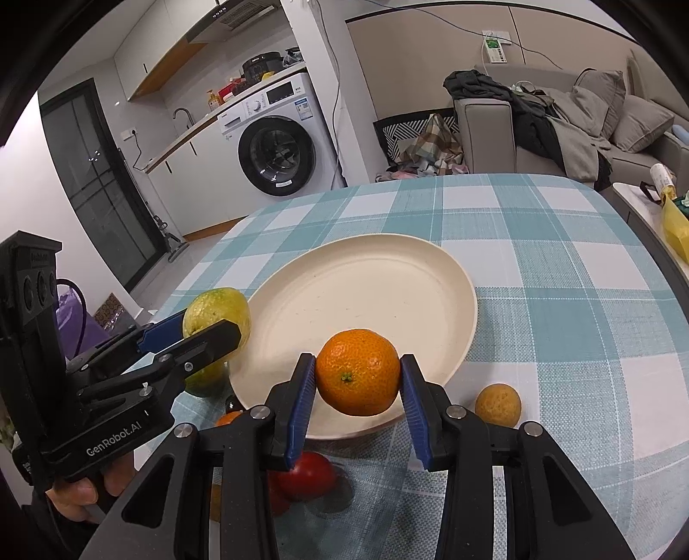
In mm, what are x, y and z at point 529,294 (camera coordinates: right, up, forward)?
(144, 3, 187)

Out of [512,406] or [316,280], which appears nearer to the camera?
[512,406]

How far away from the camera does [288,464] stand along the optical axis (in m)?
0.062

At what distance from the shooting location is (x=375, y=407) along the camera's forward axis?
10.4 cm

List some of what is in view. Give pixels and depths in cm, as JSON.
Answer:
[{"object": "red fruit", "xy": [307, 476], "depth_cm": 11.2}, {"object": "small yellow-brown fruit", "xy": [498, 405], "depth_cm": 11.4}]

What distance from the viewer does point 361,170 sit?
1327mm

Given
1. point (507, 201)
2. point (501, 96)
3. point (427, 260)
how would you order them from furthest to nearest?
point (501, 96) > point (507, 201) > point (427, 260)

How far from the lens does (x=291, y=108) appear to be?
1075 mm

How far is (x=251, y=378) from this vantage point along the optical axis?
0.189m

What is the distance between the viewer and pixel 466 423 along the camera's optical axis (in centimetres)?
7.0

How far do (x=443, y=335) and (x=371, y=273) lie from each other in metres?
0.099

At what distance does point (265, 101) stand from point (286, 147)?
16.11 inches

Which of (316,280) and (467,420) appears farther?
(316,280)

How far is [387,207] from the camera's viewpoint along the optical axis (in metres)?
0.366

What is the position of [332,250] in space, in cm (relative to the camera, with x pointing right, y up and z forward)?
(-2.6, 4.9, 27.5)

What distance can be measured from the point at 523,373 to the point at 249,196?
73.35 inches

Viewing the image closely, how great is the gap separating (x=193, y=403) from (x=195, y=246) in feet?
7.673

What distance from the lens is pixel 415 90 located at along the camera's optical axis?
130.6 centimetres
